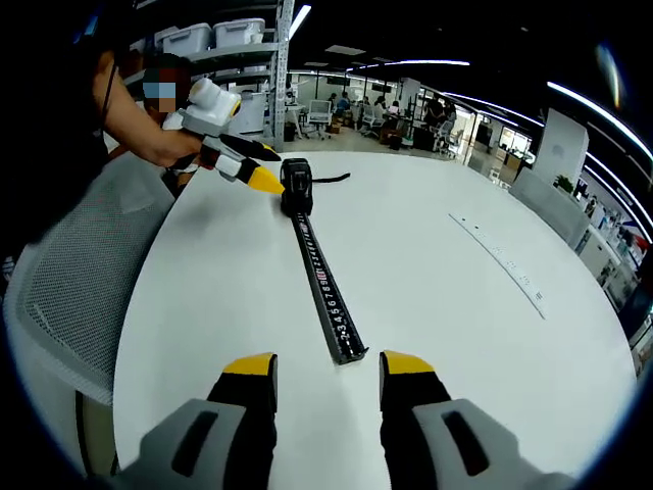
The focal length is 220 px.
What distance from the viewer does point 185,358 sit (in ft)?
0.503

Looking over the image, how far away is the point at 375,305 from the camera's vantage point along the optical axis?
0.745ft

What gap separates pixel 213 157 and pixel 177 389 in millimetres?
270

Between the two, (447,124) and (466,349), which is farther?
(447,124)

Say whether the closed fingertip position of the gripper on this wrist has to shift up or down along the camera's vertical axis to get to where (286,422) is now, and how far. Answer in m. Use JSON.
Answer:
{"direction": "down", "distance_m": 0.072}

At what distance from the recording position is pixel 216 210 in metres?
0.353

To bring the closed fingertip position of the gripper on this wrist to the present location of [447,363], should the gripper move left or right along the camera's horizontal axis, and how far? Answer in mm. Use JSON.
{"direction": "right", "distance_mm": 114}

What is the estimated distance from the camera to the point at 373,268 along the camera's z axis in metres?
0.271

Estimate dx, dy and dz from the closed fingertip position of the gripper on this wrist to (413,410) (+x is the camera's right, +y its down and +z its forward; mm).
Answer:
(24, -8, -71)

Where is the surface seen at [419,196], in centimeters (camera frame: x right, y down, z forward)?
(21.0, -13.0, 46.3)

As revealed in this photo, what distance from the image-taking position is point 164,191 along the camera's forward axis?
1.181 feet

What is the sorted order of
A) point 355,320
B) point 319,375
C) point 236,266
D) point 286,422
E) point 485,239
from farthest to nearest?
point 485,239, point 236,266, point 355,320, point 319,375, point 286,422

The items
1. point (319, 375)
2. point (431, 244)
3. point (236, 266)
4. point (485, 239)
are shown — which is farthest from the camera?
point (485, 239)

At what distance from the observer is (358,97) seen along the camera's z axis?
190.66 inches

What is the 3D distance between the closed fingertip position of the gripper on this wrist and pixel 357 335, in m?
0.065

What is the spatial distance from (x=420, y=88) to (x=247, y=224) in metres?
6.724

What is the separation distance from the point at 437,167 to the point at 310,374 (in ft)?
2.686

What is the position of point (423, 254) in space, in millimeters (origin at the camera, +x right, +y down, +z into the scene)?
(140, 4, 300)

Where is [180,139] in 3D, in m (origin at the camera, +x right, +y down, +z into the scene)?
(-0.200, -0.151, 0.208)

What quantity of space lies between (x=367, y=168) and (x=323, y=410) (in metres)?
0.577

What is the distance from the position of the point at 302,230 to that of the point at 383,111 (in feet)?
17.228

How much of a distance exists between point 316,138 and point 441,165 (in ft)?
12.649

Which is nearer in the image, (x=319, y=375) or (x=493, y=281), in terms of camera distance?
(x=319, y=375)

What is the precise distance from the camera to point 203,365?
0.503 feet

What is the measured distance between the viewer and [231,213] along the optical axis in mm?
347

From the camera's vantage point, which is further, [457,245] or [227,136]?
[457,245]

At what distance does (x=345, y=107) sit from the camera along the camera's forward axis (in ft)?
15.599
